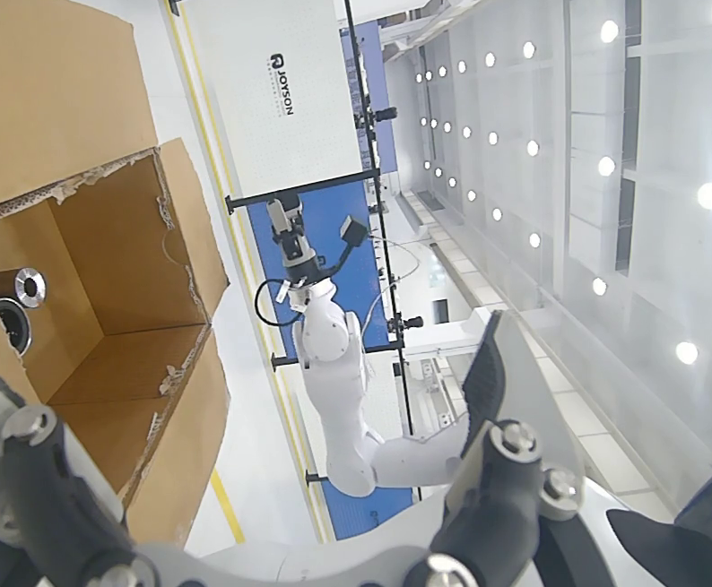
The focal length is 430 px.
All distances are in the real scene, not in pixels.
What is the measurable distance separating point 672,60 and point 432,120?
3973 millimetres

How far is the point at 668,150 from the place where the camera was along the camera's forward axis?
503.9cm

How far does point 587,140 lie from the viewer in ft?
19.65

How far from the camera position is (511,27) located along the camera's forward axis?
22.460 feet

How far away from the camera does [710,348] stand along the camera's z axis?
5.03 meters

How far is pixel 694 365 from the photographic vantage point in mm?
5243

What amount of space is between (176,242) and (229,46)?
2.82m

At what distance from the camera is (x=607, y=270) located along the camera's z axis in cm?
618.3

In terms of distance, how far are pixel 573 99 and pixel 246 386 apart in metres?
5.73

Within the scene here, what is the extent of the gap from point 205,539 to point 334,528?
2.41 meters

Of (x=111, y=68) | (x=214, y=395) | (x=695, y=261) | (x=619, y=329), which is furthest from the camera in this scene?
(x=619, y=329)

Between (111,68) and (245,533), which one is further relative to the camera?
(245,533)

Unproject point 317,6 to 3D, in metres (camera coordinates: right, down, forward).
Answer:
(-0.230, -1.790, 2.657)

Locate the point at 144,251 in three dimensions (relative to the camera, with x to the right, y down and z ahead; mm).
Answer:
(-253, -51, 487)

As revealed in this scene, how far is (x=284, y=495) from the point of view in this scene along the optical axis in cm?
355.4

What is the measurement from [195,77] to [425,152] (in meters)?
6.23

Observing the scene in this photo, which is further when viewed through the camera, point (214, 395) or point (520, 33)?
point (520, 33)

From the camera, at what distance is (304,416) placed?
13.109 feet

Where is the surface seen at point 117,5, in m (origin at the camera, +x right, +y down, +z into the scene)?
(-1.158, -1.430, 1.931)

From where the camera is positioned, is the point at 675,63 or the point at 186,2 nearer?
the point at 186,2

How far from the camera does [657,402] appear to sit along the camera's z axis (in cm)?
562.1

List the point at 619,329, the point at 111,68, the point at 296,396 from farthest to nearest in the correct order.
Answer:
the point at 619,329 > the point at 296,396 > the point at 111,68

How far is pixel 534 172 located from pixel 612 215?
1.47 meters
